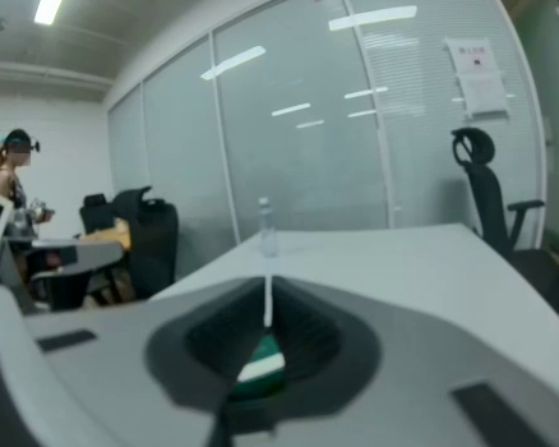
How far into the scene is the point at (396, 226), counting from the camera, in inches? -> Somewhere near 41.4 in.
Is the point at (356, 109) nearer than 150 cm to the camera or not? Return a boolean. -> True
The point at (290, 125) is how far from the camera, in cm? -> About 110.2 cm.
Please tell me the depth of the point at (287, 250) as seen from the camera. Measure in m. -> Its depth is about 0.802 m.
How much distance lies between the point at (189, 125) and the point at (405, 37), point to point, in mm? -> It comes to 1727 mm.
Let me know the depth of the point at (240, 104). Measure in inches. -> It's about 46.3 in away.
